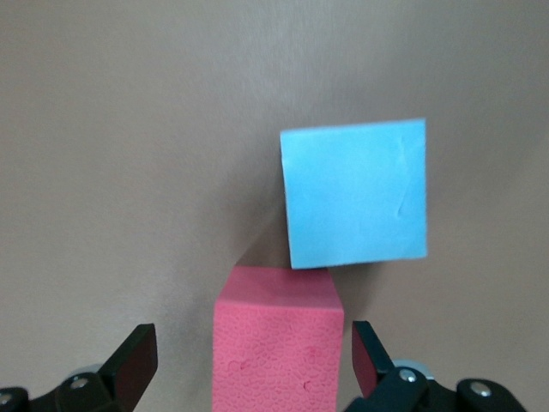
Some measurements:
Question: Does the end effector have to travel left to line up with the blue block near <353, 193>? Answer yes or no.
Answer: No

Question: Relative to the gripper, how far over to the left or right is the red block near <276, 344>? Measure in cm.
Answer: 1.1 cm right to line up with the red block near <276, 344>.

